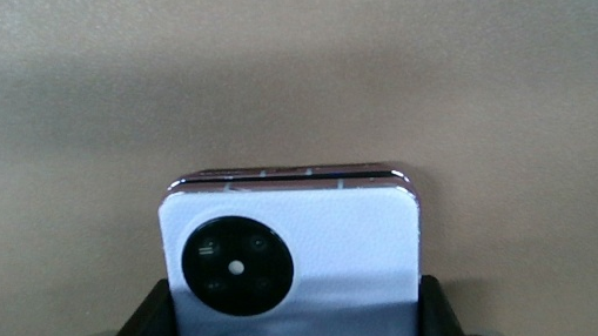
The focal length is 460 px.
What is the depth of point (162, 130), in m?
0.135
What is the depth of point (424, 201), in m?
0.136
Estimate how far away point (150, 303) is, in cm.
13.3
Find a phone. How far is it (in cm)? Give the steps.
Pixel: (294, 270)
Endpoints: (169, 285), (417, 285)
Apparent size = 417 − 169 = 248 px
True size ≈ 7.0 cm
Depth = focal length × true size / apparent size = 460 × 7.0 / 248 = 13.0 cm
